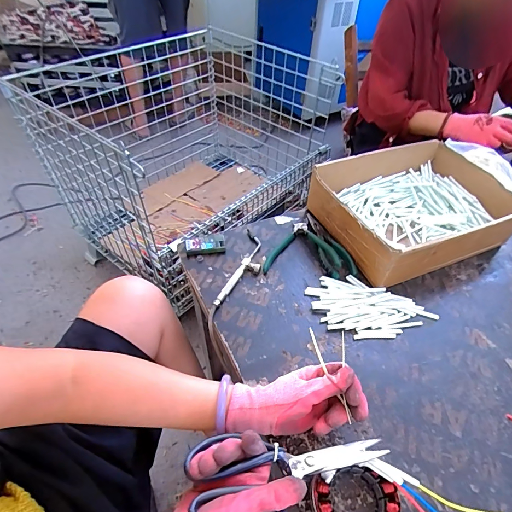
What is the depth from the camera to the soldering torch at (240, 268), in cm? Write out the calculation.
Opposite edges: (252, 233), (217, 307)
Real span across the line of sight ≈ 13.5 cm
Span in pixels = sqrt((252 - 217)^2 + (307 - 233)^2) = 82 px
Focal length ≈ 330 px
Depth = focal length * real span / span in pixels = 330 * 13.5 / 82 = 54.3 cm
